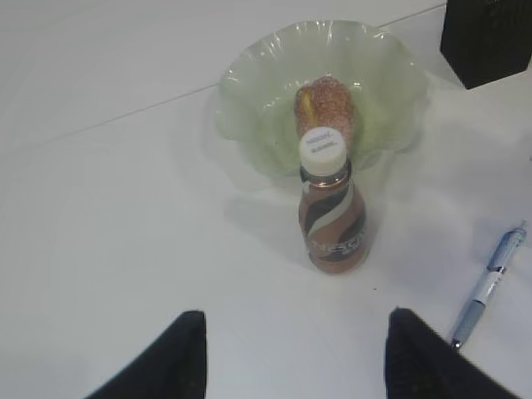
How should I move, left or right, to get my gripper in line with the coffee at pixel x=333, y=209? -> Right
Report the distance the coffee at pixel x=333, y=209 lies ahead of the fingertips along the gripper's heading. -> 9.2 inches
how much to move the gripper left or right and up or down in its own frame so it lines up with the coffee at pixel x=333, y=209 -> Right: 1.2 inches and down: 1.9 inches
